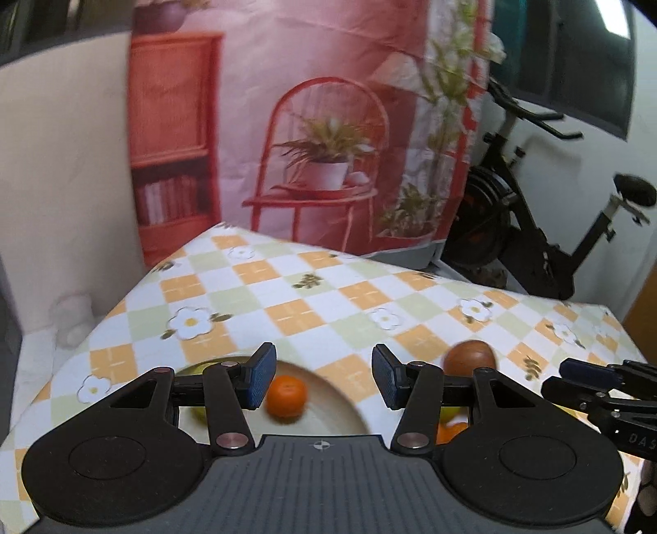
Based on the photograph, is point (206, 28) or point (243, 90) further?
point (243, 90)

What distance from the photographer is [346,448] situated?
58mm

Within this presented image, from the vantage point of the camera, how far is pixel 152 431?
0.184ft

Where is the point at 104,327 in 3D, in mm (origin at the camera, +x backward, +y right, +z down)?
(-300, -267, 64)

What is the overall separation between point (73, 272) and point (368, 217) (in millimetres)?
1122

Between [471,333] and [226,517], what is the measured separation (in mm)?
409

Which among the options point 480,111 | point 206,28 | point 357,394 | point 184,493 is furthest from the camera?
point 480,111

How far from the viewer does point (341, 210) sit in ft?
3.165

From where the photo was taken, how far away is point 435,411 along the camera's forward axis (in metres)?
0.073

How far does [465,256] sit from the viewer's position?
4.565 feet

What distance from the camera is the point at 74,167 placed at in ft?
2.286

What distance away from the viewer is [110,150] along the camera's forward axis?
0.737 meters

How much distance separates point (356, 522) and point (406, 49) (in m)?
1.060

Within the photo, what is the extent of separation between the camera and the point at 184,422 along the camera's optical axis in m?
0.219

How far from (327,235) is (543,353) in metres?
0.750

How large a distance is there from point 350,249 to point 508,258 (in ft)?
2.577

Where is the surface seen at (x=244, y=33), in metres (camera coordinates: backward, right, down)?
(-0.521, -0.180, -0.558)

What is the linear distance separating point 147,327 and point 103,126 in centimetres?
80.7

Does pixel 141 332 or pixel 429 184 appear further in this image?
pixel 429 184

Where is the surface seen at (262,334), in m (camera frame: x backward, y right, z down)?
(-0.337, -0.068, 0.067)

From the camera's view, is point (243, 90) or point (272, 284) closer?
point (272, 284)

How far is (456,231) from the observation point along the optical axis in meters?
1.395

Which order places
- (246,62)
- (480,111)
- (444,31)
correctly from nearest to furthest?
(246,62), (444,31), (480,111)
